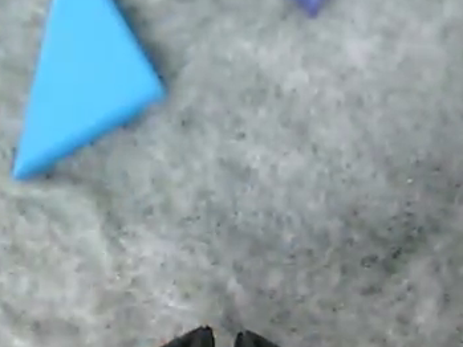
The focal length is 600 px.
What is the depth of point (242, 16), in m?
0.13
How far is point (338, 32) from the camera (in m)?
0.13
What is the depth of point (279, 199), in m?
0.13
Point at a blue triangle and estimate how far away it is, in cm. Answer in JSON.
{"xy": [81, 64], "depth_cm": 11.7}
